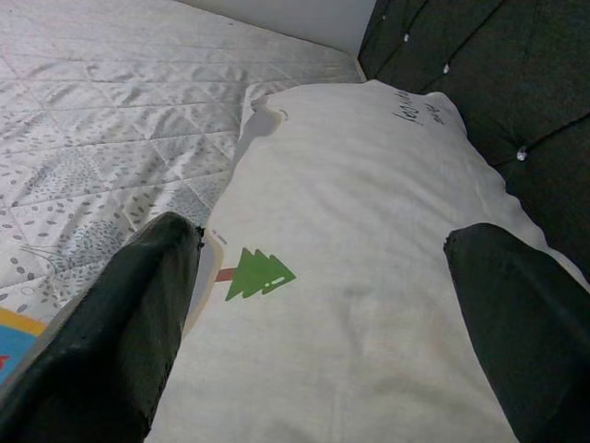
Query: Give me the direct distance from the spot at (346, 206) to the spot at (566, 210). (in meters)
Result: 0.229 meters.
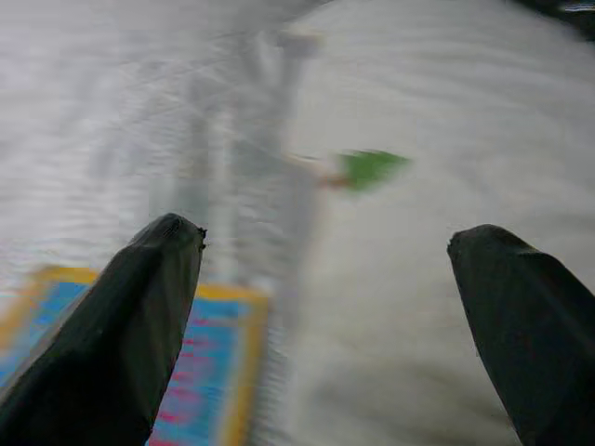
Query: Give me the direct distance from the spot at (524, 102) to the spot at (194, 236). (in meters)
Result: 0.233 meters.
